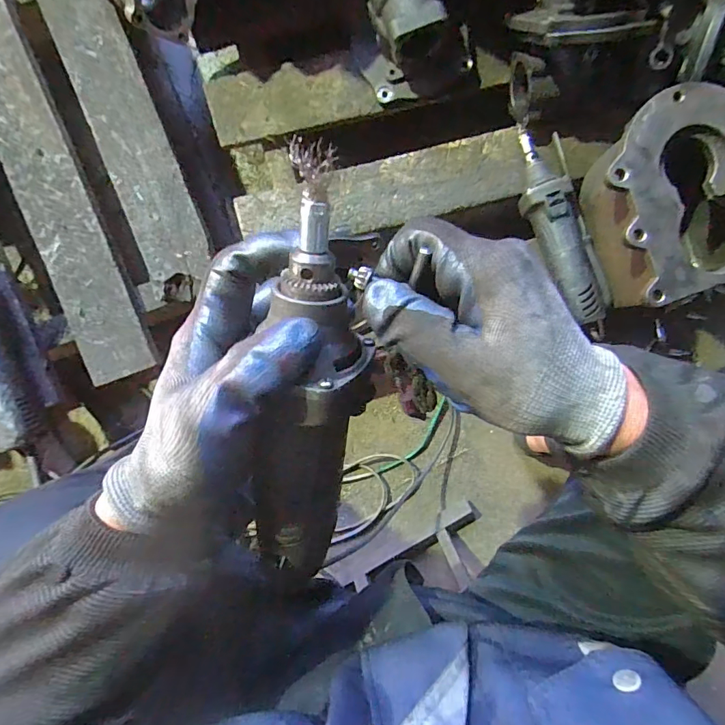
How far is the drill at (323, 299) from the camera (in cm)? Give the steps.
Edges: (320, 140), (304, 577)
Physical span ~ 24.6 cm
Span in pixels = sqrt((320 - 304)**2 + (577 - 140)**2) = 437 px
Focal length ~ 440 px
Distance = focal length * physical span / span in pixels = 440 * 24.6 / 437 = 24.8 cm
